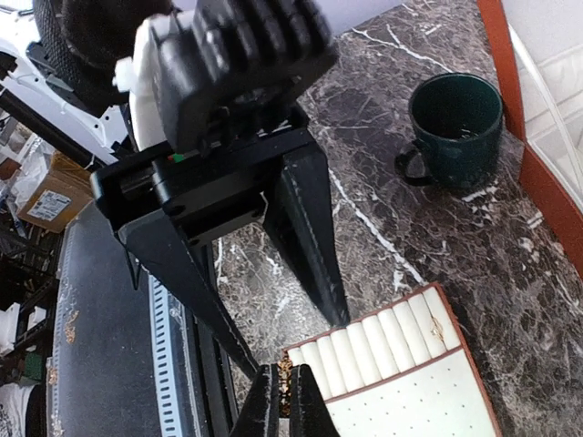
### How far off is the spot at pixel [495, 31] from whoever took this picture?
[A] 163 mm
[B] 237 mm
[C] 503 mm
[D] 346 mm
[A] 163 mm

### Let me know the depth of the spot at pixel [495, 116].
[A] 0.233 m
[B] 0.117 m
[A] 0.233 m

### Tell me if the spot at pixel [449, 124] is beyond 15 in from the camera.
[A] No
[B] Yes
[A] No

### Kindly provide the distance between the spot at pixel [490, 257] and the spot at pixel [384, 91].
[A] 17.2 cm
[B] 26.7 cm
[B] 26.7 cm

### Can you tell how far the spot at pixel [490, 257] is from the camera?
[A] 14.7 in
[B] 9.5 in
[B] 9.5 in

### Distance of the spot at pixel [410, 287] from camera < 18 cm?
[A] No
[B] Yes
[A] No

